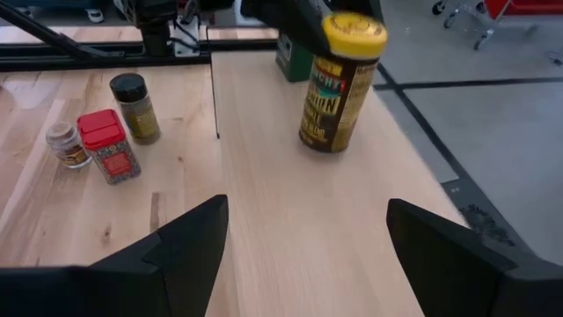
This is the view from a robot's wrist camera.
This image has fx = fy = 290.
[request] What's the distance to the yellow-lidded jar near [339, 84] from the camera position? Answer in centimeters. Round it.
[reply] 22 cm
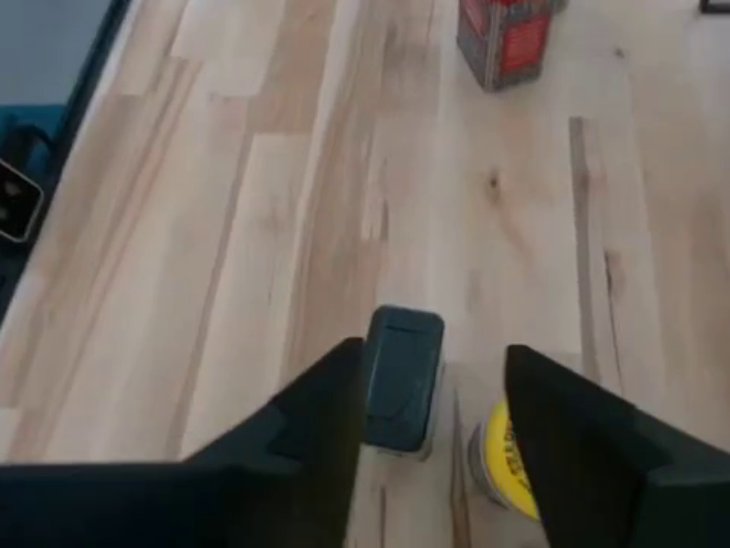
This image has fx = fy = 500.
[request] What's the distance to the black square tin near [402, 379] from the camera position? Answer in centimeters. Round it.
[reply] 20 cm
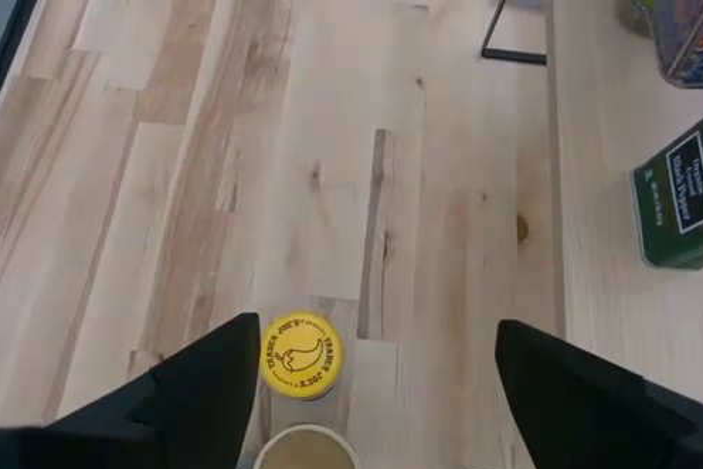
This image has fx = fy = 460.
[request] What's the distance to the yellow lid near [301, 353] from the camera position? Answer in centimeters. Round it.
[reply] 26 cm
